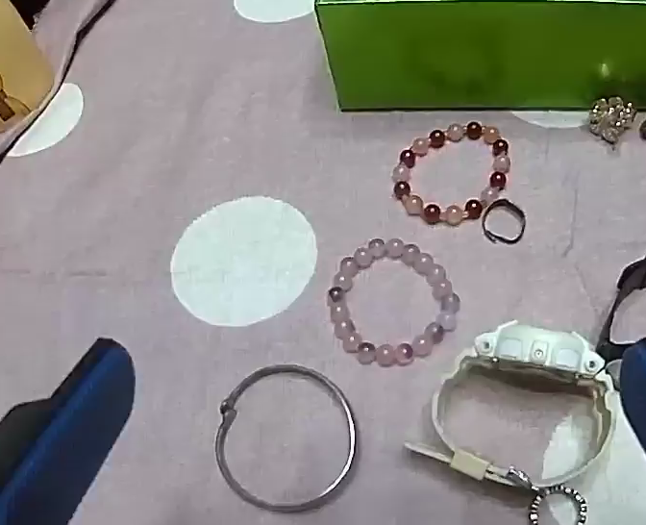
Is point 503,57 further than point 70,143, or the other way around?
point 70,143

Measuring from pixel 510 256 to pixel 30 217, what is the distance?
26.5cm

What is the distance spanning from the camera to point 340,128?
30.8cm

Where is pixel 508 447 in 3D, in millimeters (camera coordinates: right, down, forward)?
(70, 75, 217)

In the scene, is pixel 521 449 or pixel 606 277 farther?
pixel 606 277

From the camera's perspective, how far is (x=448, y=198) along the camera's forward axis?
10.84 inches

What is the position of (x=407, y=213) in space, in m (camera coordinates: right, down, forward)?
(0.039, -0.023, 0.276)

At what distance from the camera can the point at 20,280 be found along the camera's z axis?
29.8 cm

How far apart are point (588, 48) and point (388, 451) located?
202mm

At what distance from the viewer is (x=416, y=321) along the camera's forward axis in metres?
0.250

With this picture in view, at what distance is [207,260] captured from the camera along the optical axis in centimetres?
28.4

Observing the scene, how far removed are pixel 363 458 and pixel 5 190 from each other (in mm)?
268

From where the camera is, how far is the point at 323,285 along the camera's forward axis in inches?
10.48

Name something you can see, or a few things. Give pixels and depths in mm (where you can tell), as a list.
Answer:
- silver bangle (288, 439)
- small sparkly ring (558, 512)
- white watch (529, 401): 223 mm
- pale pink bead bracelet (394, 300)
- dark ring (505, 223)
- green box (577, 64): 255 mm

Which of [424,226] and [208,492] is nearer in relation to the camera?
[208,492]

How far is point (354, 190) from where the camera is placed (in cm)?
28.7

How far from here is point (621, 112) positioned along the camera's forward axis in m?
0.265

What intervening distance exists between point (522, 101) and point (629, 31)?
69 millimetres
